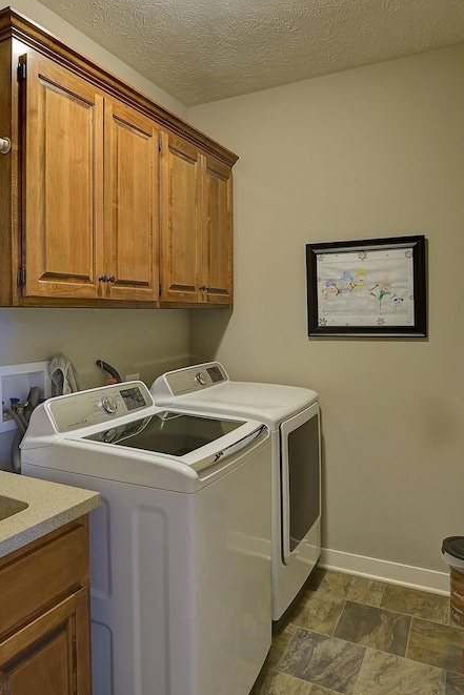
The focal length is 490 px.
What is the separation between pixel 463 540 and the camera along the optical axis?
2374 mm

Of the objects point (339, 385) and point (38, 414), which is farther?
point (339, 385)

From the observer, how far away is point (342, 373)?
2686mm

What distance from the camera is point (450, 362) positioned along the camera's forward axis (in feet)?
8.11

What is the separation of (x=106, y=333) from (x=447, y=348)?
1666mm

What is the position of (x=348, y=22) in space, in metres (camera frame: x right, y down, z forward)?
(0.51, -1.42, 2.10)

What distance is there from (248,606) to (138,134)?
1.88 meters

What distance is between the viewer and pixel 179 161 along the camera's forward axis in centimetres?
235

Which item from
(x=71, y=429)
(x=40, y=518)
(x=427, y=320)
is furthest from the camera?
(x=427, y=320)

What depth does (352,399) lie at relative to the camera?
2677mm

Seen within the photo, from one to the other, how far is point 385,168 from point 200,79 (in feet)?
3.63

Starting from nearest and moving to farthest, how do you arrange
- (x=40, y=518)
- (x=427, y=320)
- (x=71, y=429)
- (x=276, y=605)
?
(x=40, y=518) → (x=71, y=429) → (x=276, y=605) → (x=427, y=320)

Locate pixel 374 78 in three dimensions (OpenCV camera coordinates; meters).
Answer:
(0.73, -1.39, 2.51)

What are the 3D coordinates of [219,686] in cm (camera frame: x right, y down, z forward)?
(-4, 102, 155)

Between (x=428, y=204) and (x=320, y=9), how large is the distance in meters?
1.03

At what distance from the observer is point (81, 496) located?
4.47ft

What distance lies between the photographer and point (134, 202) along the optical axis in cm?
201

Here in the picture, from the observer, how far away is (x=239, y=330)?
2.95 metres

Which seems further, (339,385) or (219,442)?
(339,385)

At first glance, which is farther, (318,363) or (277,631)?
(318,363)

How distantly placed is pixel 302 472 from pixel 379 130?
5.79 feet

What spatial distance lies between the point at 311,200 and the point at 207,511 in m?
1.86

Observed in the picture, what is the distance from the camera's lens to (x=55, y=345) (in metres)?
2.05
